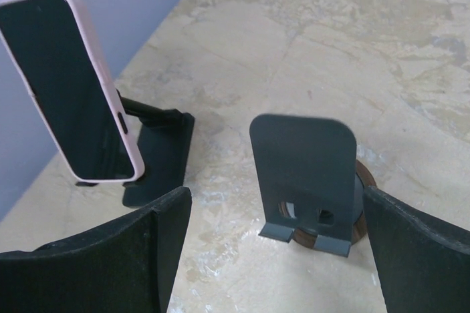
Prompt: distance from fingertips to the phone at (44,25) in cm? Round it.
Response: Approx. 21 centimetres

